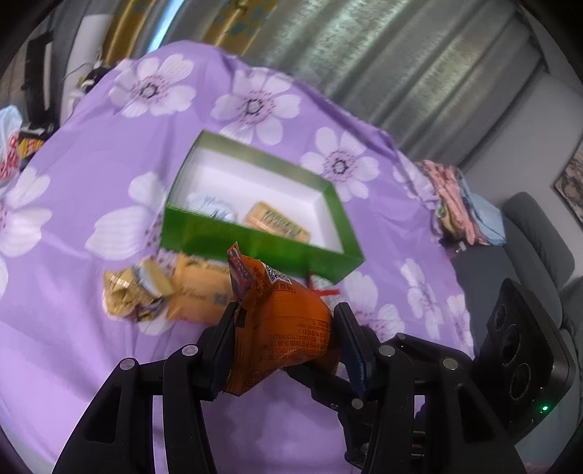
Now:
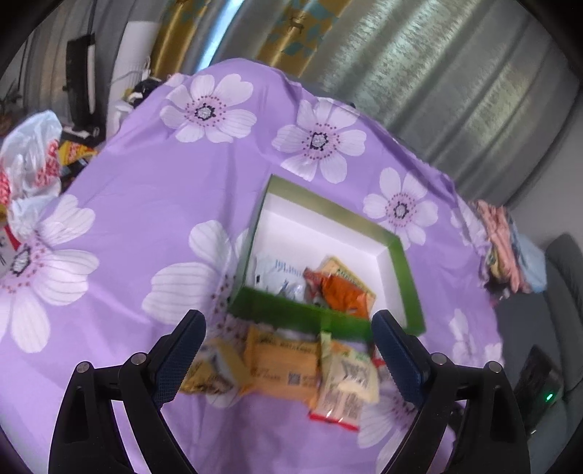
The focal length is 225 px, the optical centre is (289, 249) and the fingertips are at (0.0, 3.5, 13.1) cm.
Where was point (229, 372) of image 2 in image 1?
[151, 282]
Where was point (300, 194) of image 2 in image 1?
[229, 146]
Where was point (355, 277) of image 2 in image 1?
[287, 218]
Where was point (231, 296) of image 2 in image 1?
[163, 228]
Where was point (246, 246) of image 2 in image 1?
[174, 183]
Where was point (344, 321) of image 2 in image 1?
[275, 244]
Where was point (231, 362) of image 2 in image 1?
[155, 276]
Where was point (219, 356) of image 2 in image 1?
[142, 268]
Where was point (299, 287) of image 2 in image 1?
[229, 214]
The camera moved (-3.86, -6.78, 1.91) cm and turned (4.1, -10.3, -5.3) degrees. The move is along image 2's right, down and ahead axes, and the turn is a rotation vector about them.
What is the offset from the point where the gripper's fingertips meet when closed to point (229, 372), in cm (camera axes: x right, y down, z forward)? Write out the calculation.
Same point in image 1: (151, 282)
Lens distortion: too large to triangulate
Depth by eye ≈ 15.4 cm
Right of the camera ≈ -4.7 cm
Down from the camera ≈ 9.7 cm
From the fingertips = (right, down, depth) - fingertips = (-4.7, 9.7, 15.4) - (0.0, 3.5, 13.1) = (-4.7, 6.2, 2.3) cm
Would closing now pinch that exact spot? no
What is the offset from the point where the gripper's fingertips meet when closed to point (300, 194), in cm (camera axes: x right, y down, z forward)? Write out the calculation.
Same point in image 1: (229, 146)
Lens distortion: too large to triangulate
Depth by eye ≈ 34.2 cm
Right of the camera = (x - centre x) × depth / focal length = (300 - 289) × 34.2 / 225 = 1.7 cm
Down from the camera = (y - centre y) × depth / focal length = (194 - 249) × 34.2 / 225 = -8.4 cm
From the fingertips = (right, down, depth) - fingertips = (1.7, -8.4, 34.2) - (0.0, 3.5, 13.1) = (1.7, -11.9, 21.1) cm
Would closing now pinch that exact spot? no
